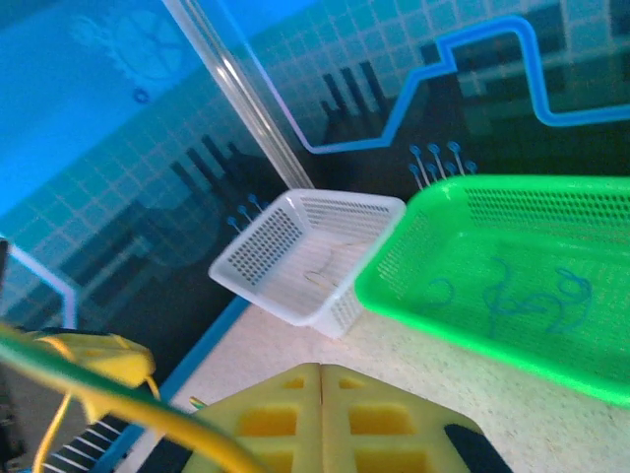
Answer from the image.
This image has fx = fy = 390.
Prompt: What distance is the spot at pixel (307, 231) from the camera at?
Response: about 87 cm

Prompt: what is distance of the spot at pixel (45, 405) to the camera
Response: about 19 cm

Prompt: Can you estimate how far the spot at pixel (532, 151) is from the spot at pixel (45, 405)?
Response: about 61 cm

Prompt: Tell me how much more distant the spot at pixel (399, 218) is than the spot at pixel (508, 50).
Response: about 12 cm

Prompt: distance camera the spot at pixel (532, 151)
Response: about 55 cm

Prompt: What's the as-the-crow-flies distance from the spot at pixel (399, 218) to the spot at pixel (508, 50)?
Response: about 26 cm

